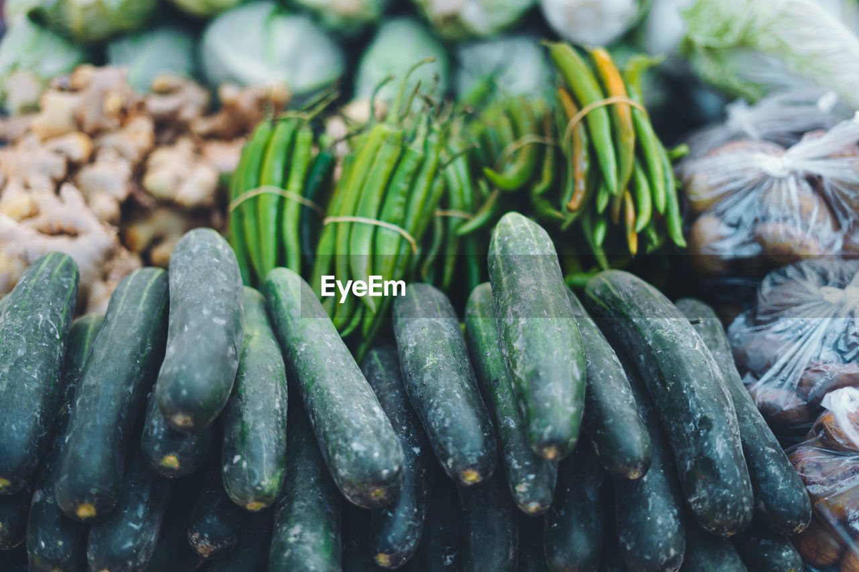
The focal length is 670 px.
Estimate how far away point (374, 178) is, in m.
0.573
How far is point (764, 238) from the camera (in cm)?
56.5
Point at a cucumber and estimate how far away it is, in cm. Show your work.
Position in the image: (680, 397)
Edge pixels: (619, 271), (745, 526)
Span in the image = √((745 - 619)² + (526 - 271)²) = 284 px
Actual span ≈ 17.9 cm
Distance = focal length × actual span / span in the image = 670 × 17.9 / 284 = 42.2 cm
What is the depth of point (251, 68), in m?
0.829
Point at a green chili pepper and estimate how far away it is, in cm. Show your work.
Position in the image: (588, 97)
Edge pixels: (561, 42), (617, 192)
Span in the image = √((617 - 561)² + (192 - 42)²) = 160 px
Actual span ≈ 14.9 cm
Distance = focal length × actual span / span in the image = 670 × 14.9 / 160 = 62.4 cm
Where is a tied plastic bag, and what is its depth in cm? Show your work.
Position in the image: (772, 119)
Edge pixels: (689, 139), (843, 104)
Span in the image = √((843 - 689)² + (139 - 104)²) = 158 px
Actual span ≈ 15.9 cm
Distance = focal length × actual span / span in the image = 670 × 15.9 / 158 = 67.4 cm
